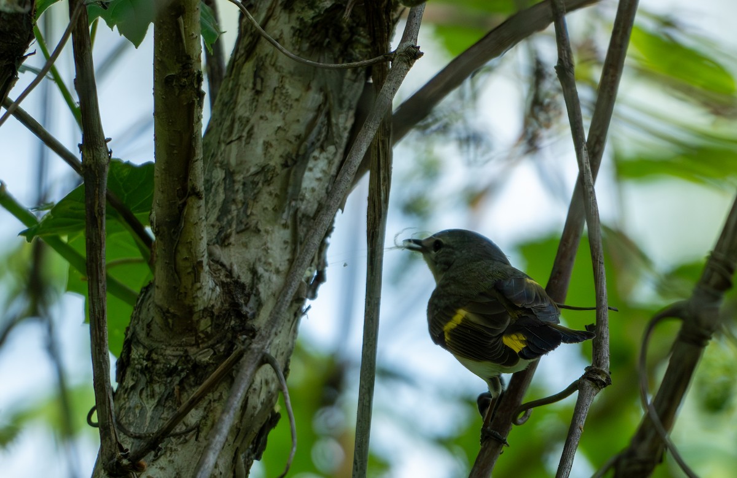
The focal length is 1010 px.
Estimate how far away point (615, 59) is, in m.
0.428
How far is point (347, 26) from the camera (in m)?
0.414
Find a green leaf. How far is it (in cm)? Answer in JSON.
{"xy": [119, 185], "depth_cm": 40.4}
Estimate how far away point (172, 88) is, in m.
0.325
